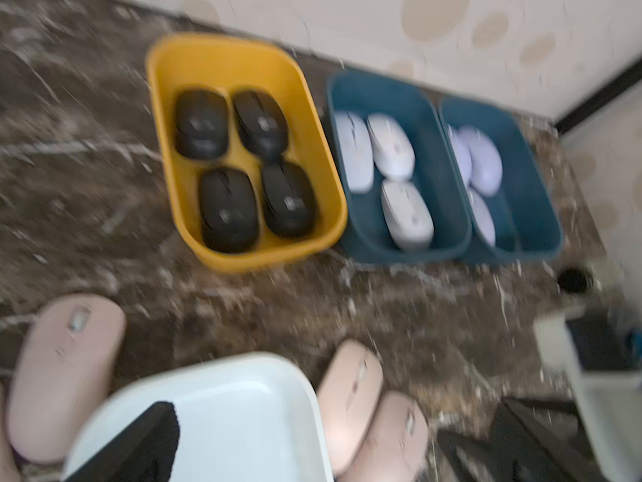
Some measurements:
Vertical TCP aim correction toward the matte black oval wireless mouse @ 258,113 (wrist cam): up
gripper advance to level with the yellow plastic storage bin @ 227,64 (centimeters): 36.1
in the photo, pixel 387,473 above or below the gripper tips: below
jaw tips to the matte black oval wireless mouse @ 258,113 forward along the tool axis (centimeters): 33.5
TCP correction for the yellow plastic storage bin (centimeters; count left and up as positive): (12.3, 9.1)
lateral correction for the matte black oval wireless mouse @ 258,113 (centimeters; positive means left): 8.6
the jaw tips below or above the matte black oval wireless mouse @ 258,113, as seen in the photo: below
